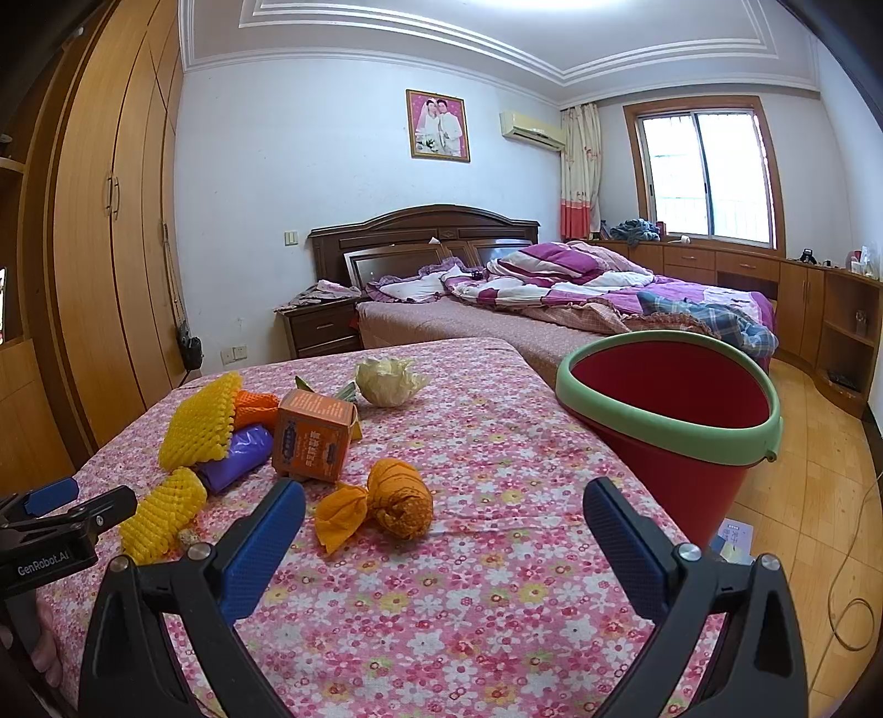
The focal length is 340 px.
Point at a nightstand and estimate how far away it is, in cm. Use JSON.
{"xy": [320, 326], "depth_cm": 182.5}
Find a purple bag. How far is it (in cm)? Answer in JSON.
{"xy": [238, 455], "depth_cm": 21.9}
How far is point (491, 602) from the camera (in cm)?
12.2
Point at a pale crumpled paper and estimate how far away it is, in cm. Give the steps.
Location: (386, 380)
Endpoints: (356, 382), (430, 382)
Span in the image = 430 - 356 = 74 px
Actual span ~ 7.3 cm
Distance from the camera = focal length * actual span / span in the image = 340 * 7.3 / 74 = 33.5 cm
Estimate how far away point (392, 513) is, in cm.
16.0
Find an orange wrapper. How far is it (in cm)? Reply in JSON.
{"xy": [386, 503], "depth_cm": 16.3}
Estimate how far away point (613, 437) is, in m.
0.223
